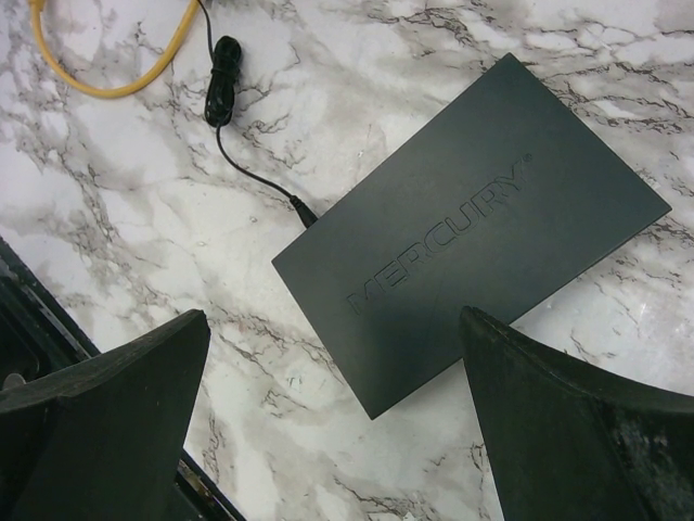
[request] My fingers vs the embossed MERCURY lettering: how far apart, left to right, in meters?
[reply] right by 0.050 m
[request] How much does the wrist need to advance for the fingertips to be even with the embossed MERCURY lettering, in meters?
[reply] 0.057 m
